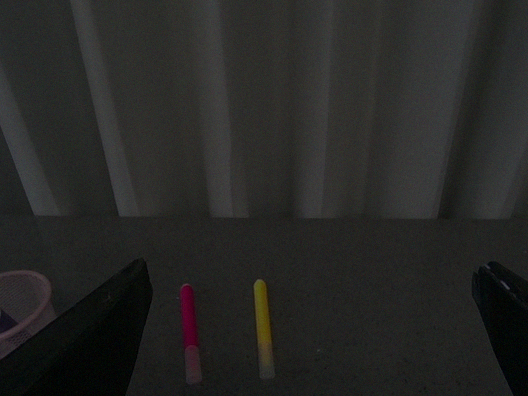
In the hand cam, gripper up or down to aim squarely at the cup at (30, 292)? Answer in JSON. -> {"estimate": "down"}
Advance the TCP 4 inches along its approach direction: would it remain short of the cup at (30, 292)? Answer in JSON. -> {"estimate": true}
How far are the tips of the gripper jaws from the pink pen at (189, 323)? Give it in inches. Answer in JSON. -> {"estimate_in": 15.0}
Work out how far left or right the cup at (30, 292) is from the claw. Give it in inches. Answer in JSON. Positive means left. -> {"left_in": 10.0}
